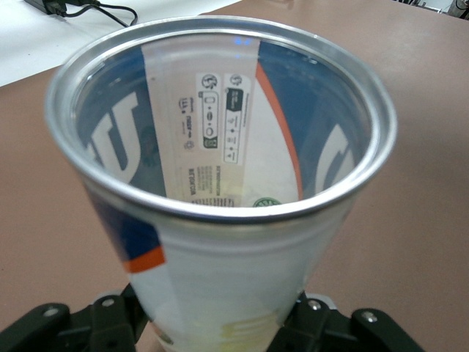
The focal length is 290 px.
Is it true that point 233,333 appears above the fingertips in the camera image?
Nope.
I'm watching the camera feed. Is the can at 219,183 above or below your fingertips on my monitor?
Above.
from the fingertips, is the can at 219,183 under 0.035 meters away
Nope.
